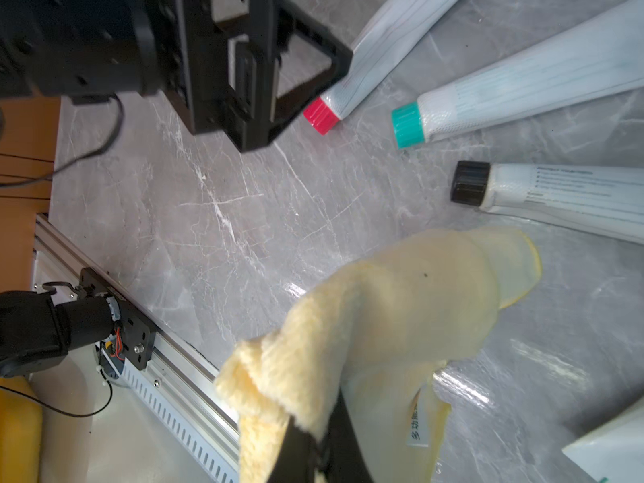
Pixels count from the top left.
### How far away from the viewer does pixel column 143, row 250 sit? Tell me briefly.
Pixel column 143, row 250 is at a depth of 385 mm.

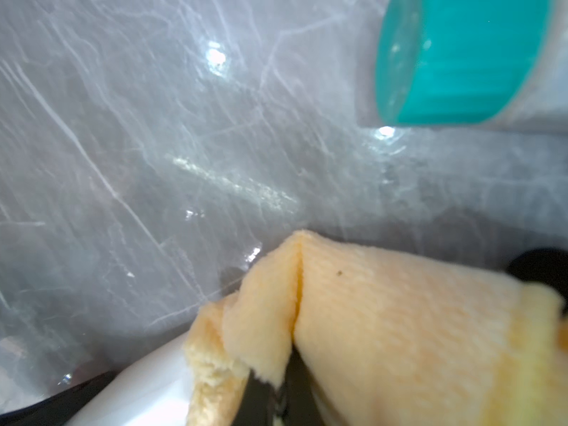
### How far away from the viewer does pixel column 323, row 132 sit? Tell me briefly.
Pixel column 323, row 132 is at a depth of 76 mm.

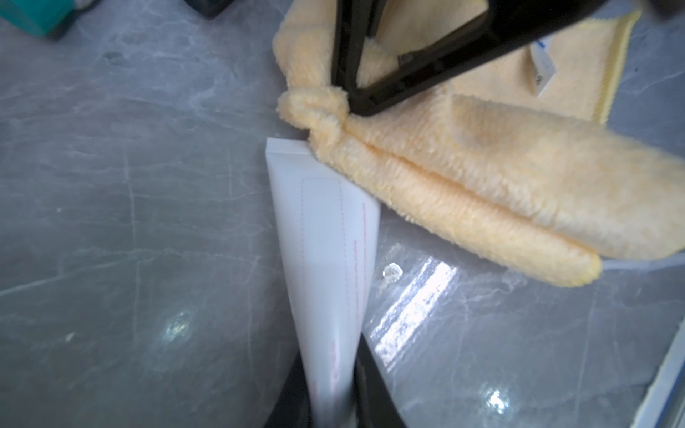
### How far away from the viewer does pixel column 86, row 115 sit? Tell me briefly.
Pixel column 86, row 115 is at a depth of 99 mm.

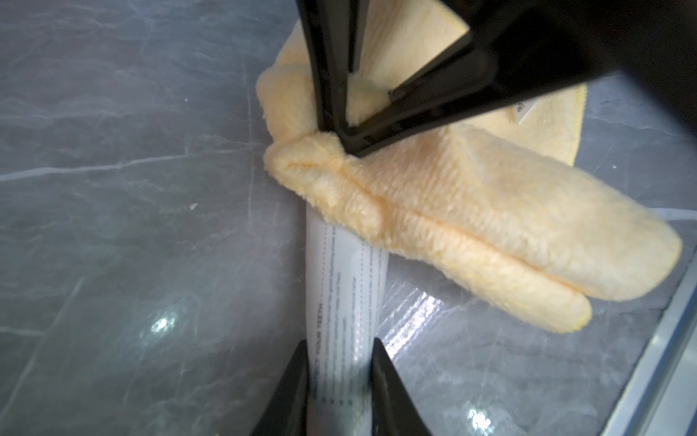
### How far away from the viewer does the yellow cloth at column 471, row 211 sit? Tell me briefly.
The yellow cloth at column 471, row 211 is at a depth of 76 mm.

